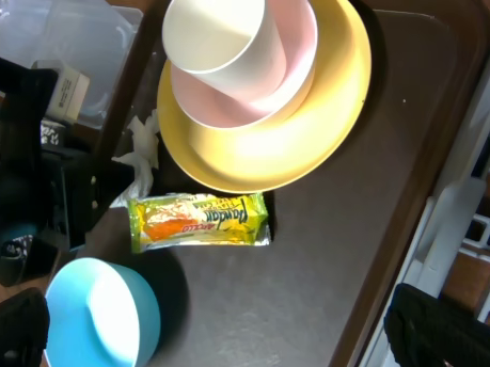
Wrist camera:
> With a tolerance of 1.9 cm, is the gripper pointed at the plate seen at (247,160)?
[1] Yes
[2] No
2
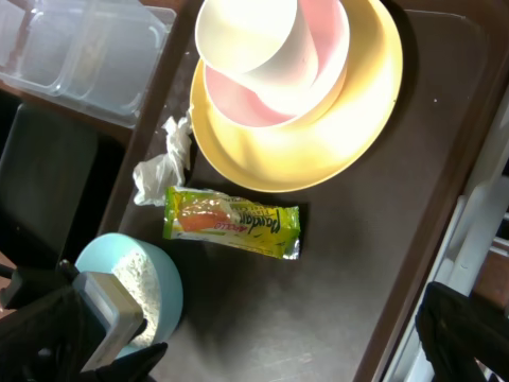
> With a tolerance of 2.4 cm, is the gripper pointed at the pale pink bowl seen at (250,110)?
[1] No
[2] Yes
2
